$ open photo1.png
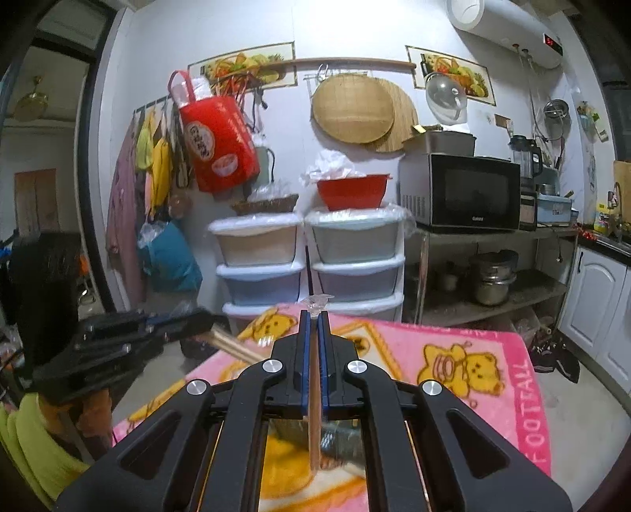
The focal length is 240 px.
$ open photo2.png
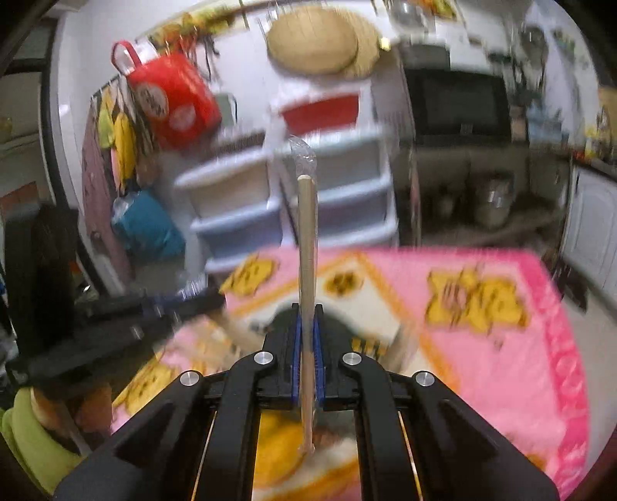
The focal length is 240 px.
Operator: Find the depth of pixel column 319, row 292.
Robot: 0.498 meters
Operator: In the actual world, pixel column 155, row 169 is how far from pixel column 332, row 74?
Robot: 0.885 meters
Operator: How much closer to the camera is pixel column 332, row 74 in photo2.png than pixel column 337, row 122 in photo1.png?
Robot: 0.165 meters
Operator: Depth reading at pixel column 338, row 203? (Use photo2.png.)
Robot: 0.704 meters
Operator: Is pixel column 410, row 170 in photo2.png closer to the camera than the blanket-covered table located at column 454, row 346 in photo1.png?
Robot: no
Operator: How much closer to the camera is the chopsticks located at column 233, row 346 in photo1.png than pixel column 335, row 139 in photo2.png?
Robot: 0.429 meters
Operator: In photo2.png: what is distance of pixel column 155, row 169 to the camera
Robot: 0.866 meters
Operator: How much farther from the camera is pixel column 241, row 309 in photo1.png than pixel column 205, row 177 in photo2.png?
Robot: 0.243 meters
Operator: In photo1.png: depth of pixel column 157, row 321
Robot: 0.146 meters
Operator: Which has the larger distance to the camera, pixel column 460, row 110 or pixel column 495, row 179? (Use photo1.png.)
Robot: pixel column 460, row 110
